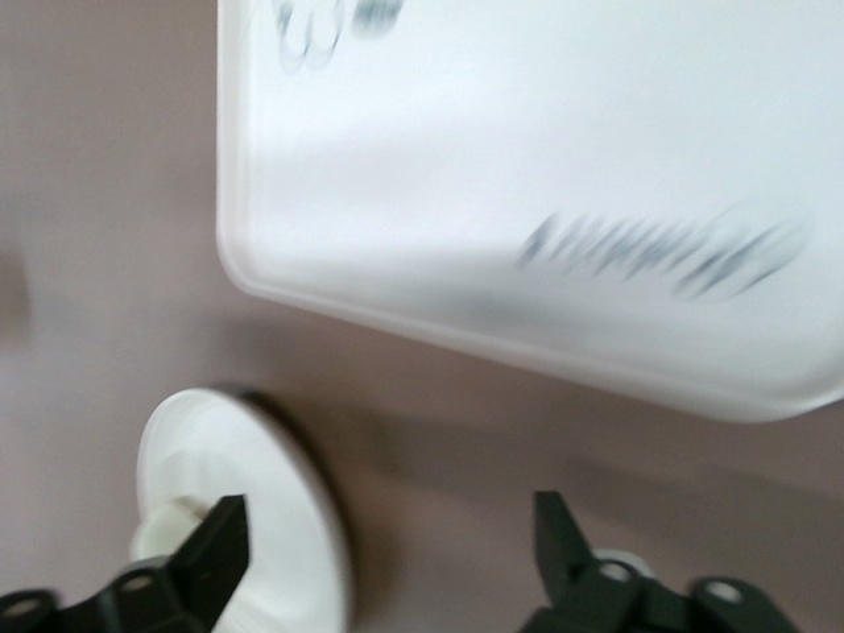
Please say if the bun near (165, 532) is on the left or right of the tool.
left
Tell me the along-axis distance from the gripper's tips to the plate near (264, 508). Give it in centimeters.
13.2 cm
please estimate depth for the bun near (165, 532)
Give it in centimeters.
34.3 cm
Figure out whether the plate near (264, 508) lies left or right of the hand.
left
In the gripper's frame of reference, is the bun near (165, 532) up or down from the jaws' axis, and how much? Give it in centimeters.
10.5 cm down
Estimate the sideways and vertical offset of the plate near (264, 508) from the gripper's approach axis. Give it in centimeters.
8.4 cm left, 6.9 cm down
